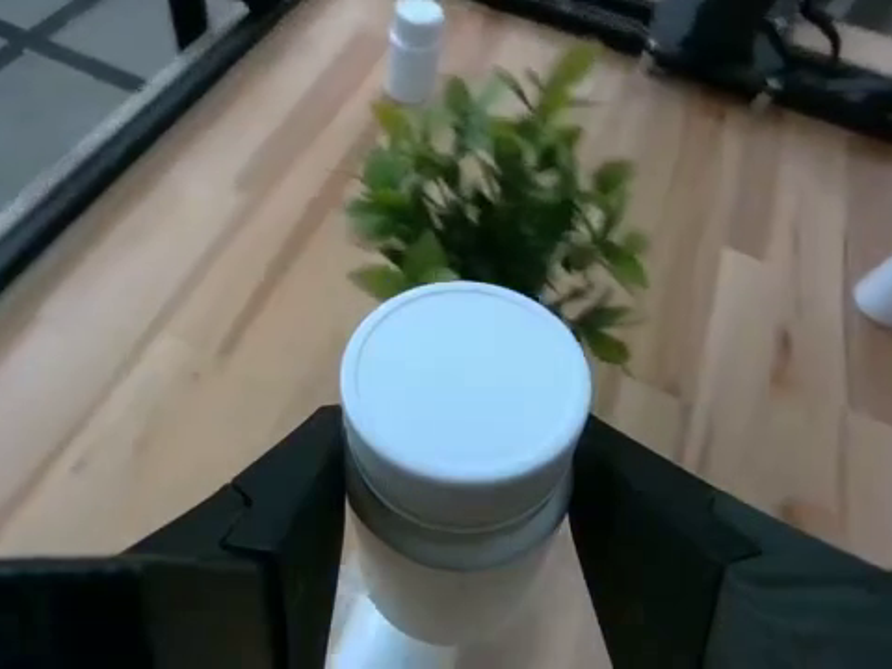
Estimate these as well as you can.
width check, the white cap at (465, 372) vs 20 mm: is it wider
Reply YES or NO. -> YES.
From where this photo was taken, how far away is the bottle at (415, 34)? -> Approximately 440 mm.
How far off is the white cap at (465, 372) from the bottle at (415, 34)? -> Approximately 421 mm.
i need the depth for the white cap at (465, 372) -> Approximately 86 mm.
